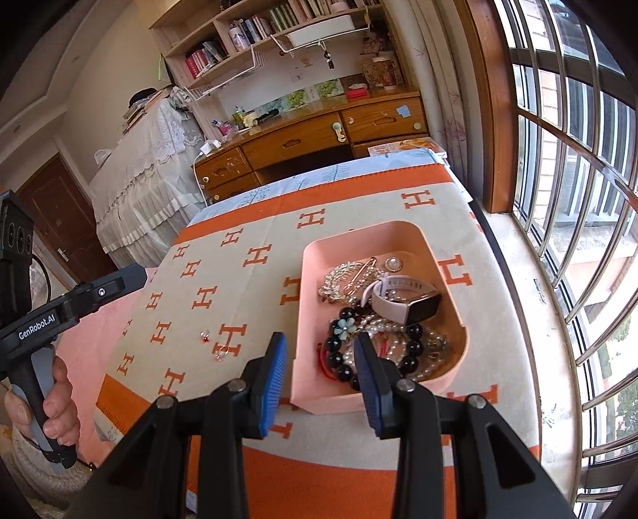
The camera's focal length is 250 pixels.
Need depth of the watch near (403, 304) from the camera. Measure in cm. 18.1 cm
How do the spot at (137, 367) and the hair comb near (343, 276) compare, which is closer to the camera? the hair comb near (343, 276)
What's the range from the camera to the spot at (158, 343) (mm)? 329 mm
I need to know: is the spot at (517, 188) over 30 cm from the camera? yes
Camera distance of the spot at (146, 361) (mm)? 313 mm
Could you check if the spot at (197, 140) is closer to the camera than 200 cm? yes
